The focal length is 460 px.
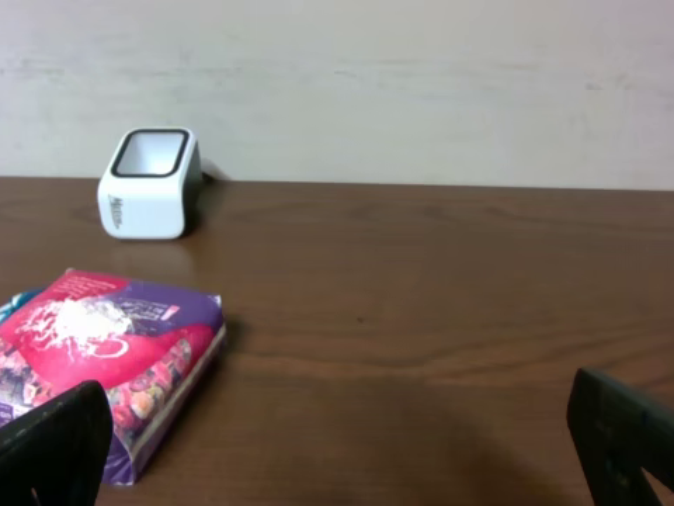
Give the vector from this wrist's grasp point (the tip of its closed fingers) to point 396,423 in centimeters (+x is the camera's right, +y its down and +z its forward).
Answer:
(4.0, 7.4, 19.6)

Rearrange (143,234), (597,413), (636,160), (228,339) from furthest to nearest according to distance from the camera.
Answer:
(636,160) → (143,234) → (228,339) → (597,413)

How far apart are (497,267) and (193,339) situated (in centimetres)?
29.8

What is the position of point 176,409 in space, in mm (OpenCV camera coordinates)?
(-96, 94, 271)

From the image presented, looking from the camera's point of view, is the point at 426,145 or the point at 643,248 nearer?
the point at 643,248

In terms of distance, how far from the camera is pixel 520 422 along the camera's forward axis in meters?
0.29

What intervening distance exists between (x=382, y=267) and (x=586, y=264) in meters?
0.20

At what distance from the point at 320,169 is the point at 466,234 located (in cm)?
21.7

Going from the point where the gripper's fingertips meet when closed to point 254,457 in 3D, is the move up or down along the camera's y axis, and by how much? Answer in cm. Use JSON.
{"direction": "down", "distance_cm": 8.7}

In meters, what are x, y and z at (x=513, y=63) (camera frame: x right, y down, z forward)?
(0.207, -0.223, 0.536)

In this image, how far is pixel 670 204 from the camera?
57.5 centimetres

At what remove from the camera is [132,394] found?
0.24 m

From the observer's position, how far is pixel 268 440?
0.917 feet

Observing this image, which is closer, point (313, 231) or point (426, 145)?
point (313, 231)

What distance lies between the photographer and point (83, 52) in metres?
0.54

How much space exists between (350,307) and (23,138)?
52.3 centimetres

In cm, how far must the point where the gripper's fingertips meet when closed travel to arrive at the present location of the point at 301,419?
21.2

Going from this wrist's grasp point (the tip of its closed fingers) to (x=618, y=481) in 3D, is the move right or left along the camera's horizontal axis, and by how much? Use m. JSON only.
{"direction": "right", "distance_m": 0.053}

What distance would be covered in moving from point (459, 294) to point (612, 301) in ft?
0.44

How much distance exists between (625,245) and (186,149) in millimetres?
484

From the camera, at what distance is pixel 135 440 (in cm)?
23.5

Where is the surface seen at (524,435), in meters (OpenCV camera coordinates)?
(0.117, 0.113, 0.285)

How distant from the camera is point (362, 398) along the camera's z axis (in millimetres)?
308

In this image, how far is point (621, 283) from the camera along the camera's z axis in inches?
16.83

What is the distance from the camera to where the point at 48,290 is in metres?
0.31

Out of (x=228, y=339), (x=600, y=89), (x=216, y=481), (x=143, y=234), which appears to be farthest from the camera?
(x=600, y=89)

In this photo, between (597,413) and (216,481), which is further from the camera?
(216,481)
